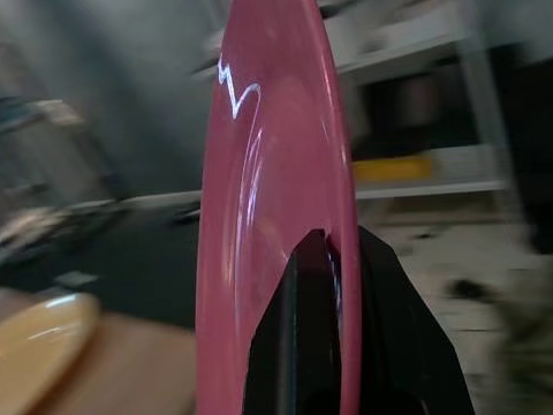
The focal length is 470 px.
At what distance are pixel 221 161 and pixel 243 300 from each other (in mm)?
60

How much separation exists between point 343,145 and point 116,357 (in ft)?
1.22

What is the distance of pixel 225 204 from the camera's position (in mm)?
207

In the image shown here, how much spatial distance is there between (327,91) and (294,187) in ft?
0.25

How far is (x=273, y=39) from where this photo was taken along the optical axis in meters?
0.14

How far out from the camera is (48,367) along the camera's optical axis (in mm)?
406

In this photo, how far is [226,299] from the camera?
0.664 ft

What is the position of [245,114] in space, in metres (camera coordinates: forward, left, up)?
(0.184, 0.012, 0.037)

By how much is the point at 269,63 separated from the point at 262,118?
0.080ft

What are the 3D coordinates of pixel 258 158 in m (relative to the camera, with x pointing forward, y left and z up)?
(0.179, 0.007, 0.019)

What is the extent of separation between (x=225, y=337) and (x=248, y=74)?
10.7 cm

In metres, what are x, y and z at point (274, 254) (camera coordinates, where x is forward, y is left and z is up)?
(0.172, 0.000, -0.017)

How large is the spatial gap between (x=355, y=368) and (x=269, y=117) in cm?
11.5

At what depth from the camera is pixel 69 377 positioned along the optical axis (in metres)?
0.40

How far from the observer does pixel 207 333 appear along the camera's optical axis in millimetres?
204

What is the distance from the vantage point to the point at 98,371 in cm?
38.7

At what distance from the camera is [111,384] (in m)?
0.37

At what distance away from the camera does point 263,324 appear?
7.9cm
